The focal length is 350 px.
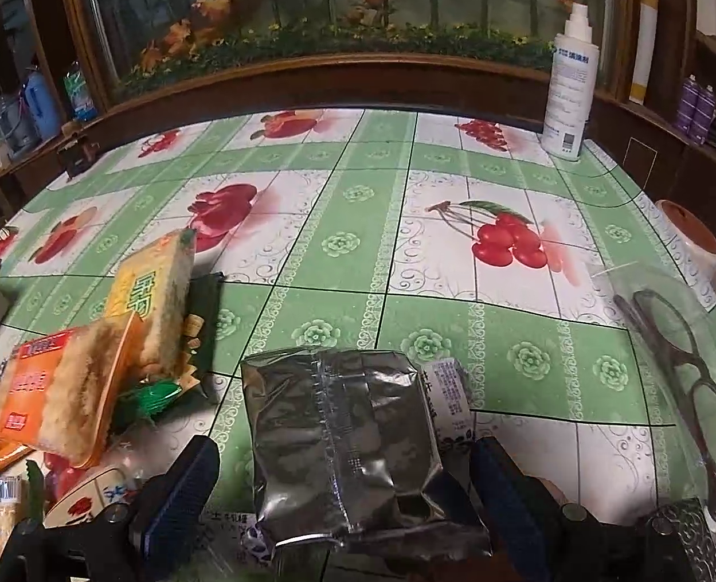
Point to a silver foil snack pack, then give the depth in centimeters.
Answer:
(345, 442), 10.0 centimeters

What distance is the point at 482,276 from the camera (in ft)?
0.60

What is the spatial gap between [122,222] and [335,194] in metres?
0.19

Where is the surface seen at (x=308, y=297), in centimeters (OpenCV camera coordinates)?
(-2.5, 0.3, 17.8)

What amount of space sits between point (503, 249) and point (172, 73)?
127.3cm

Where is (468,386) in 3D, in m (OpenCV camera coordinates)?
(0.046, 0.039, 0.139)

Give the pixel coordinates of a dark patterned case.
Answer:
[700,568]

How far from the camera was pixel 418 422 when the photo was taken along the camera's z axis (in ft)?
0.34

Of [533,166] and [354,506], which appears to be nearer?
[354,506]

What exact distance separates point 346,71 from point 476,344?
100.6 cm

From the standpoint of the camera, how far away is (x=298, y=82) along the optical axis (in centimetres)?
93.4

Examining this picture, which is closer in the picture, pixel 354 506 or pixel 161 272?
pixel 354 506

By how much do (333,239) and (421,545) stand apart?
16.9cm

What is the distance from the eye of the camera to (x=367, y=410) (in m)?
0.11

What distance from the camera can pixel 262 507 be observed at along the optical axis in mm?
87

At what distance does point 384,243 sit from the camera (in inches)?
8.07

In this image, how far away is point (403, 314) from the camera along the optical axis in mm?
167

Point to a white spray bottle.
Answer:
(568, 92)

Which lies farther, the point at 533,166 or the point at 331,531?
the point at 533,166

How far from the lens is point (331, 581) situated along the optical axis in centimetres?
8.8
